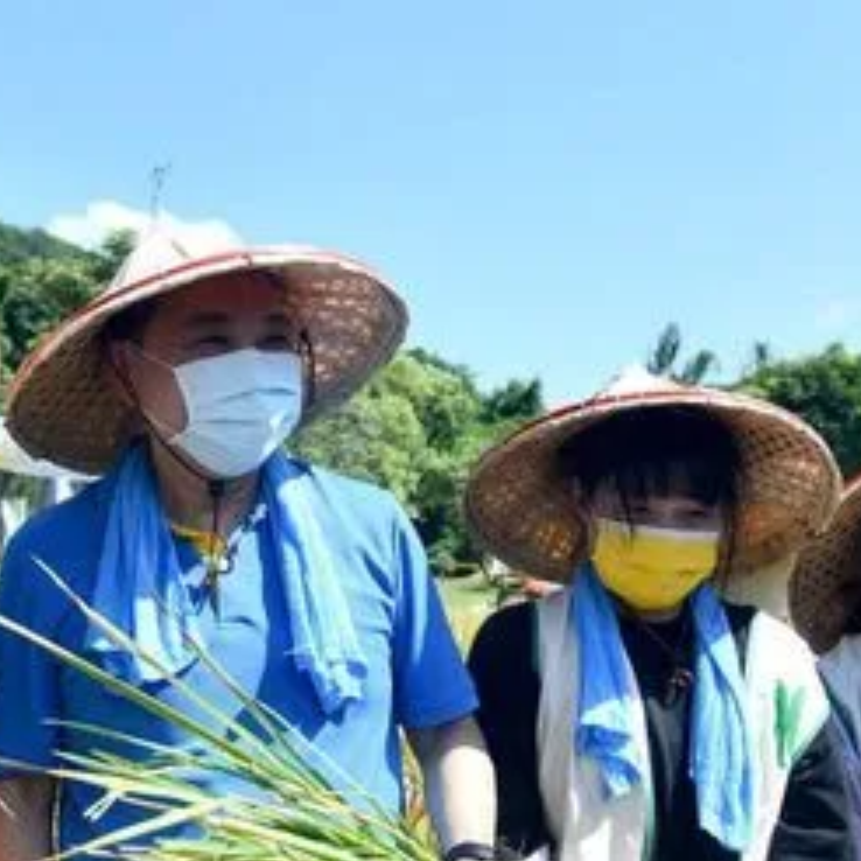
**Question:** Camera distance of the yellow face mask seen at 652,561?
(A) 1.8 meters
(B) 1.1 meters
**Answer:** (A) 1.8 meters

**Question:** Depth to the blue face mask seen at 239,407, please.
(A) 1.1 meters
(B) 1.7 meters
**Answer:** (B) 1.7 meters

